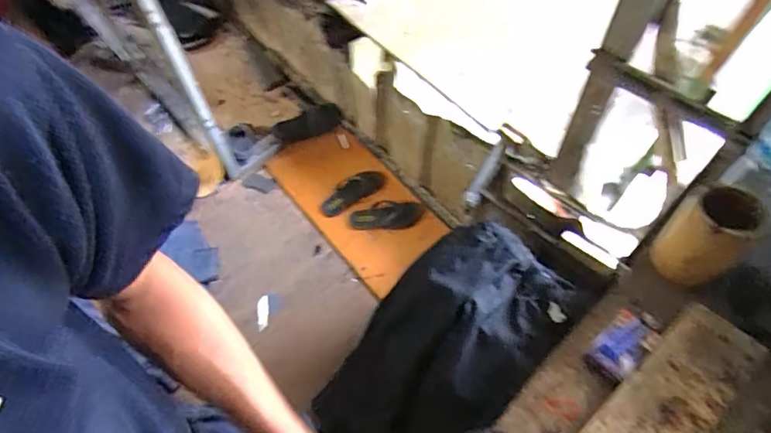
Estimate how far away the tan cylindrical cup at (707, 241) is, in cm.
62.0
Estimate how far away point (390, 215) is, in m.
1.68
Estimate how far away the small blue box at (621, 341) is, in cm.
60.6
